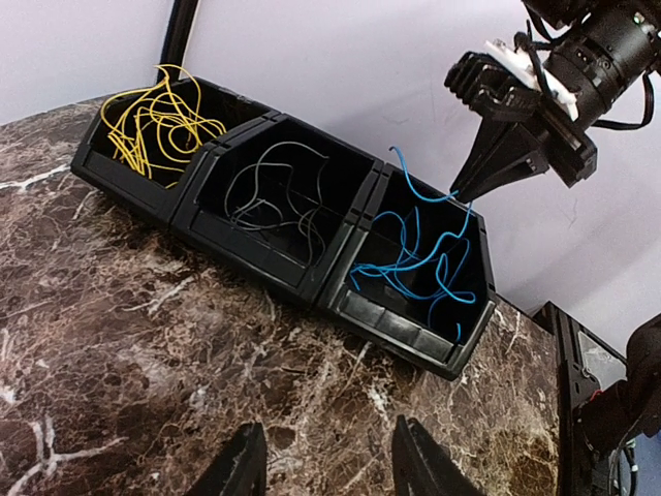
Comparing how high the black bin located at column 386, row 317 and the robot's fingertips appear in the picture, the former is higher.
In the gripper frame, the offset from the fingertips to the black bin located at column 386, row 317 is 4 cm to the right, 6 cm down and 14 cm forward.
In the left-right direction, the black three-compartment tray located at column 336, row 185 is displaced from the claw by 1 cm to the right.
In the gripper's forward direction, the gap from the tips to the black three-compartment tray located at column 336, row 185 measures 30 cm.
